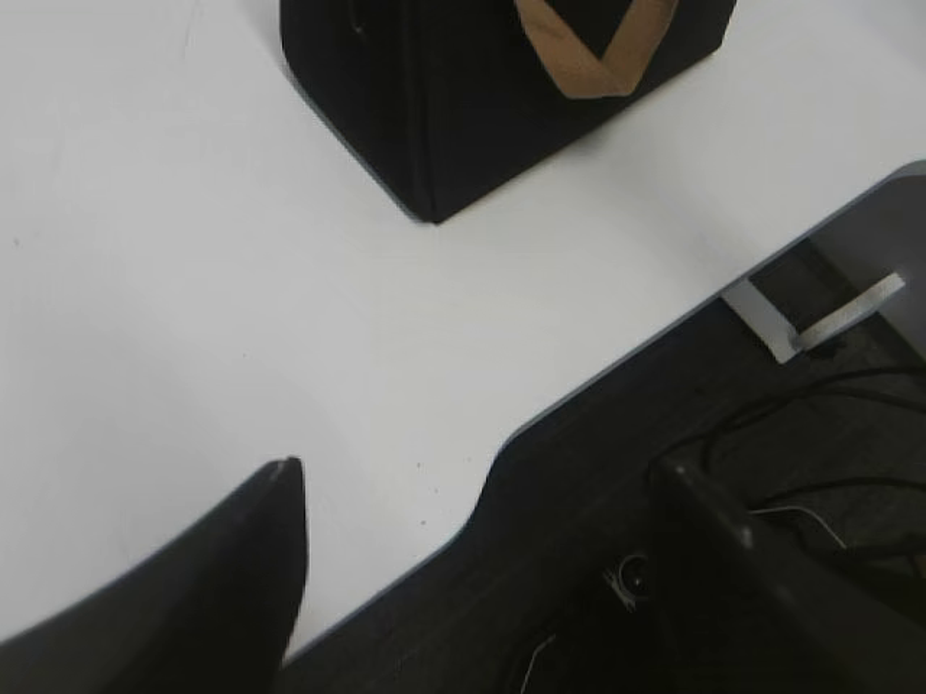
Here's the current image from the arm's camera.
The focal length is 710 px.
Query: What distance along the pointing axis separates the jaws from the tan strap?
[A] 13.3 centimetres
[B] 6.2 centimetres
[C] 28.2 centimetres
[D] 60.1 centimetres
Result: C
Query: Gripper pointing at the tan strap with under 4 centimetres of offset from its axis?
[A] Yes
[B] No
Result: B
